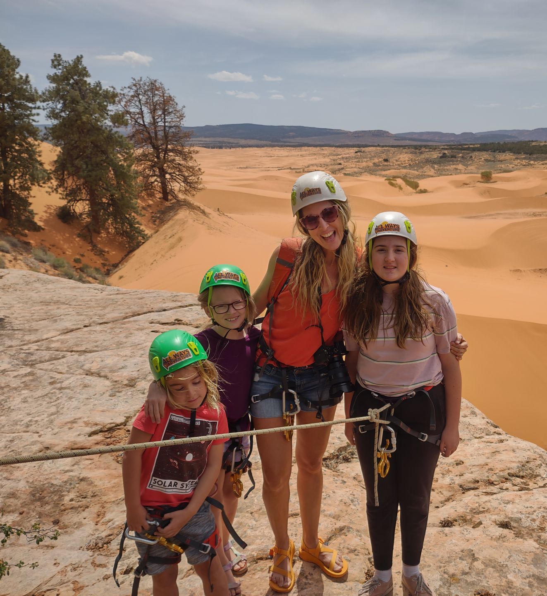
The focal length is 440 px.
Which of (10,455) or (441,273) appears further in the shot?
(441,273)

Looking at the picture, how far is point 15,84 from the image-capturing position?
12.5m

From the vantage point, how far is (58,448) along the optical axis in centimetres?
318

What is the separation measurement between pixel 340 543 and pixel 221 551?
862mm

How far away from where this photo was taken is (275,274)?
7.75ft

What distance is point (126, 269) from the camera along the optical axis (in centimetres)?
1341

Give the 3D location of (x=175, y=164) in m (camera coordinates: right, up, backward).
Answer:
(-3.89, 5.28, -17.66)

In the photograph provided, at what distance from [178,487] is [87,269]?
12.6 meters

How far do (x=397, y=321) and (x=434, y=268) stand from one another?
11973 millimetres

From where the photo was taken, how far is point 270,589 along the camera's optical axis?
7.68 feet

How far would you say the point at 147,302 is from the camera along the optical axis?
6.10 meters

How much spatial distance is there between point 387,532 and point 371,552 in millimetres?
466

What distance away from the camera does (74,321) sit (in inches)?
218

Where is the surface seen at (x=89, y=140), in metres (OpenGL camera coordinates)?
(-5.74, 4.89, -13.85)

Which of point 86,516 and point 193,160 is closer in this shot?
point 86,516

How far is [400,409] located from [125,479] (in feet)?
4.24

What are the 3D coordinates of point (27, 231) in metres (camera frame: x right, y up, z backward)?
(-7.71, 2.07, -13.95)

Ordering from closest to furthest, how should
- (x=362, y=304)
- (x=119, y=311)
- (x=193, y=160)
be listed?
(x=362, y=304) → (x=119, y=311) → (x=193, y=160)

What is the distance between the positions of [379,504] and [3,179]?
46.8 feet

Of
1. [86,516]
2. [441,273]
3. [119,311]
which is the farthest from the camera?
[441,273]

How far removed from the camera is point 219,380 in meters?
2.22

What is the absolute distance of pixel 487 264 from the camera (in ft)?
47.6
